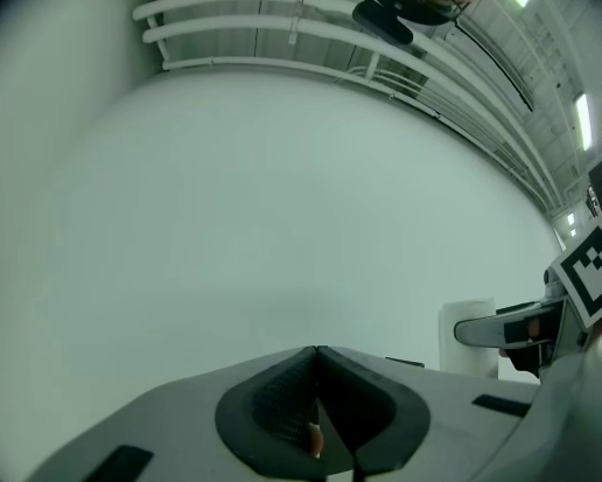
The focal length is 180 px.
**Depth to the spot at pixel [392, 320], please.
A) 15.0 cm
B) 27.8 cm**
B

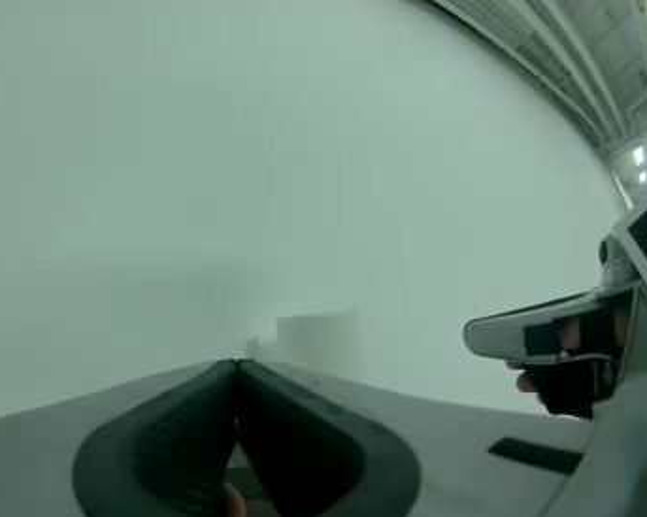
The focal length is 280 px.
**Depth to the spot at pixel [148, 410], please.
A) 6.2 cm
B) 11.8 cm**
A

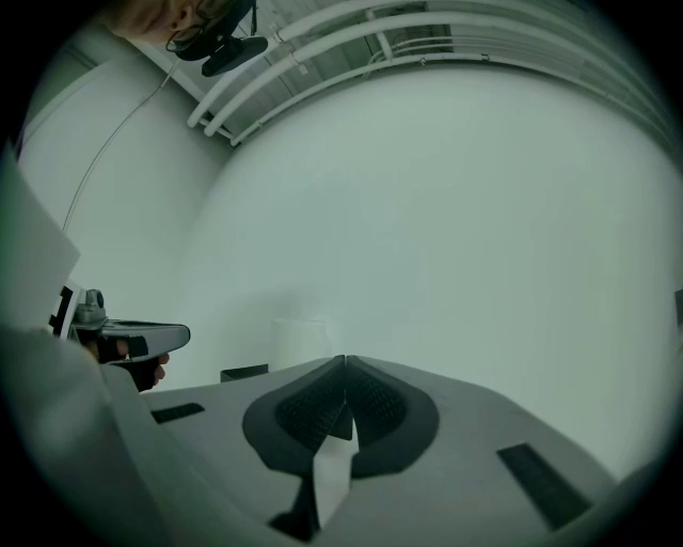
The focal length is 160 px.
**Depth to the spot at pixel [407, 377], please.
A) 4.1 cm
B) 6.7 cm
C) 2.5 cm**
B

